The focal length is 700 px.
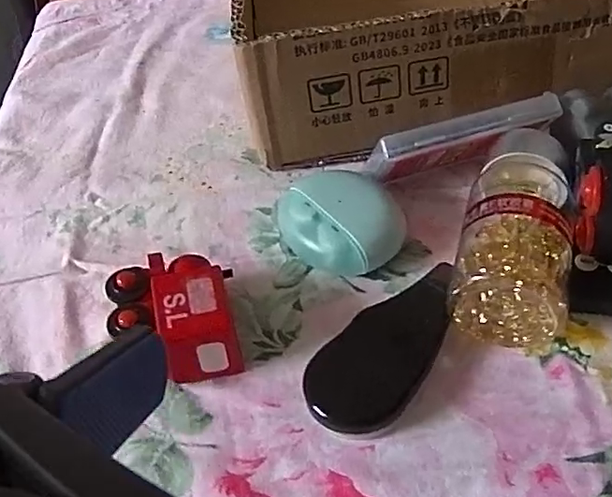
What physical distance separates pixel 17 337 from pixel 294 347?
0.129 meters

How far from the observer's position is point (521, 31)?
312 millimetres

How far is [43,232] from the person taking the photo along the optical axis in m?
0.344

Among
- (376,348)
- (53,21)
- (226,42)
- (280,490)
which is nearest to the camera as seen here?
(280,490)

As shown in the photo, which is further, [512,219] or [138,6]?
[138,6]

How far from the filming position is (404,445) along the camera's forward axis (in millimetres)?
245

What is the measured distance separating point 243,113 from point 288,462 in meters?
0.221

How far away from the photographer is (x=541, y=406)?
24.8 centimetres

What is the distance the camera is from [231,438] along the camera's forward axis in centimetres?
25.7

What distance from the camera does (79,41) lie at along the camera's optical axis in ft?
1.571

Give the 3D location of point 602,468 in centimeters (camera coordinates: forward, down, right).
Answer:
(22.6, 8.2, 10.3)

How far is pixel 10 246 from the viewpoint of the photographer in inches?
13.37

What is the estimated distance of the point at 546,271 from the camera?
9.84 inches

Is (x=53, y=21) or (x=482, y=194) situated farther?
(x=53, y=21)

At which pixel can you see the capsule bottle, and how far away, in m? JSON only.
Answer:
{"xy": [512, 257], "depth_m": 0.252}

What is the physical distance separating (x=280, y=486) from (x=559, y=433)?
0.103 metres

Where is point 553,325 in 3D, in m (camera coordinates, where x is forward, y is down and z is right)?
(0.252, 0.030, 0.093)

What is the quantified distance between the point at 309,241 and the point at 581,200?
0.116m
